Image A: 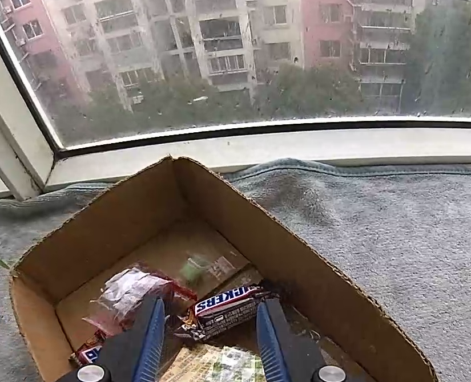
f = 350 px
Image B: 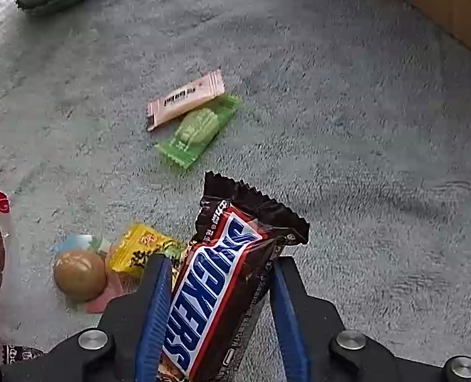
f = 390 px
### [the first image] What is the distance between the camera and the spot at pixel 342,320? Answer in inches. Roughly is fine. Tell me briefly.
8 in.

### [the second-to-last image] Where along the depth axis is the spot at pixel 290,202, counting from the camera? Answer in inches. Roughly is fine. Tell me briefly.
Estimated at 12 in.

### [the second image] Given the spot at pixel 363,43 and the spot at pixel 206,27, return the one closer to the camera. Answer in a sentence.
The spot at pixel 363,43 is nearer the lens.

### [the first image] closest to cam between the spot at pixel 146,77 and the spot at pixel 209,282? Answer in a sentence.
I'd say the spot at pixel 209,282.

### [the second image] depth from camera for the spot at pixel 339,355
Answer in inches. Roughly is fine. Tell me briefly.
3 in, roughly.

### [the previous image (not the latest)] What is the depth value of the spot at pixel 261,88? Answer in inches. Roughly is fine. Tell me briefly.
Looks like 13 in.

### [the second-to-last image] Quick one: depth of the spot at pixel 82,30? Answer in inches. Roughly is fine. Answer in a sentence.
It's roughly 11 in from the lens.

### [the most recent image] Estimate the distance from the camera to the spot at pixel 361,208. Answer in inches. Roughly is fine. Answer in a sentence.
The depth is 6 in.

